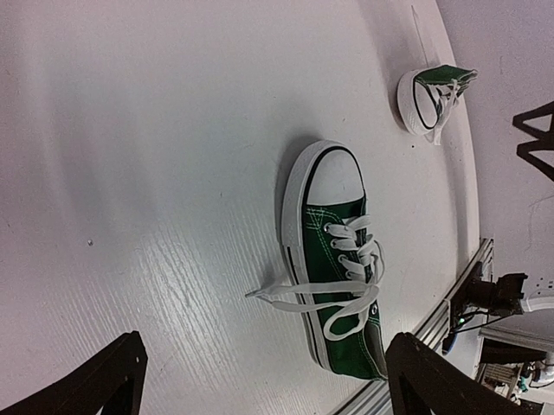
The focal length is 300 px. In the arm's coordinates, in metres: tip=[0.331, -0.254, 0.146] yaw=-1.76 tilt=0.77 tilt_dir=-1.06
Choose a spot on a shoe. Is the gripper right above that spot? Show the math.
Shoe: pixel (335, 263)
Going straight down, the gripper lands at: (159, 273)
Error right in the image ≈ 0.146 m
Error up in the image ≈ 0.000 m
Image right, in the arm's axes = (cos(yaw), sin(yaw)) = (cos(-1.76), sin(-1.76)) = (-0.188, -0.982)
Image up, in the arm's axes = (-sin(yaw), cos(yaw)) = (0.982, -0.188)
Move = error right * image right + error up * image up = 0.146 * (-0.188, -0.982) + 0.000 * (0.982, -0.188) = (-0.027, -0.143) m
Target = tip + move = (0.331, -0.254) + (-0.027, -0.143) = (0.304, -0.397) m
Length of the move = sqrt((-0.027)^2 + (-0.143)^2) = 0.146 m
Lined up (within 0.02 m)? 0.146 >= 0.02, so no
